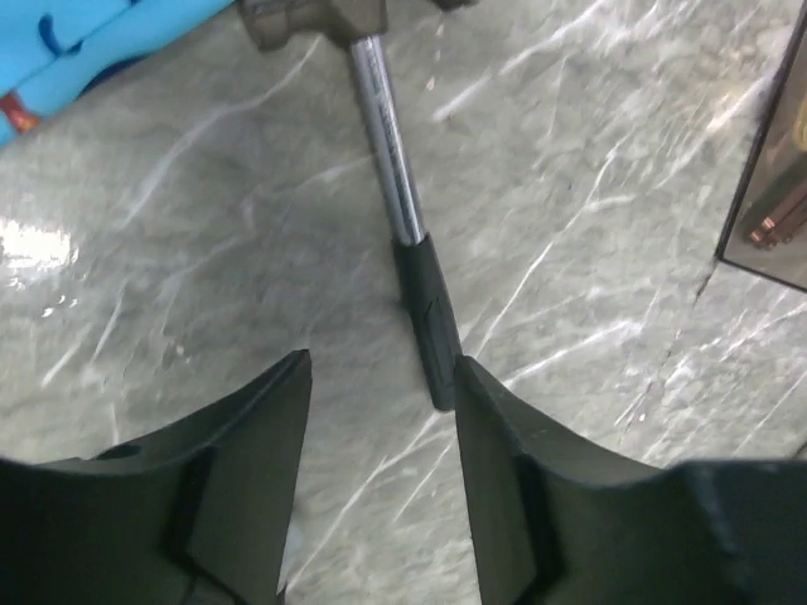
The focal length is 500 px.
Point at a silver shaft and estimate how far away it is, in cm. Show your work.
Location: (368, 57)
Edges: (363, 39), (412, 244)
Apparent size = √((412 − 363)² + (244 − 39)²) = 211 px
Actual size ≈ 6.5 cm
Distance = focal length × actual size ÷ apparent size = 500 × 6.5 ÷ 211 = 15.4 cm
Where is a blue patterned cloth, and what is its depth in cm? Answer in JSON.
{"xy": [63, 47], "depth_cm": 10.9}
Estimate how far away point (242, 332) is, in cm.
16.9
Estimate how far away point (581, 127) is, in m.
0.195
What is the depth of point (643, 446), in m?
0.314
